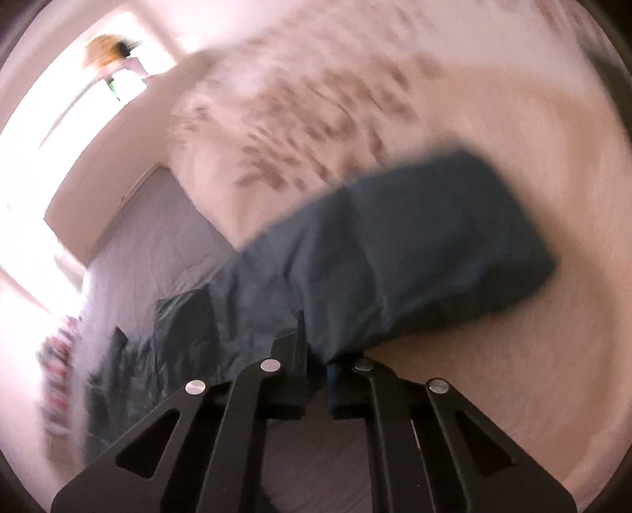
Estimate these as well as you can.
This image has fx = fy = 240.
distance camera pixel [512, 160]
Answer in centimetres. Roughly 13.7 cm.
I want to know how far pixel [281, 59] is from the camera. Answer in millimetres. Roughly 387 mm.
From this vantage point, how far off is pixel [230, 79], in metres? Roughly 0.550 m.
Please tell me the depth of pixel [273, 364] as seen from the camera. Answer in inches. Roughly 3.3 in.
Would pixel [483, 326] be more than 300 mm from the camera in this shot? Nope.
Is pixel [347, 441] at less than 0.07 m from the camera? Nope.
